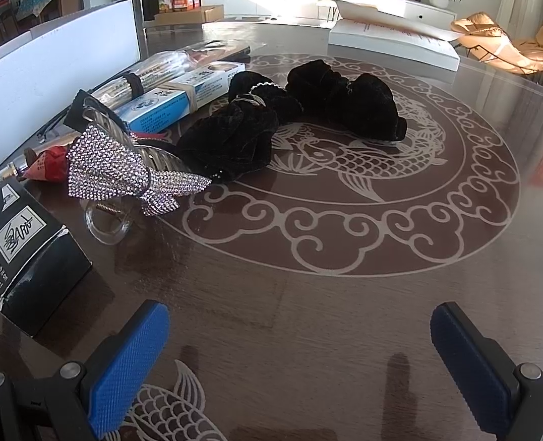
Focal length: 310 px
How far from the camera would you say the white flat box at [394, 36] is in millimetres?
Answer: 395 mm
What's the as-the-crow-flies distance from the white flat box at [394, 36] to the point at [240, 397] in millimetres?
Answer: 500 mm
In terms of distance to the camera, which is greater: the point at [464, 9] or the point at [74, 95]?
Answer: The point at [464, 9]
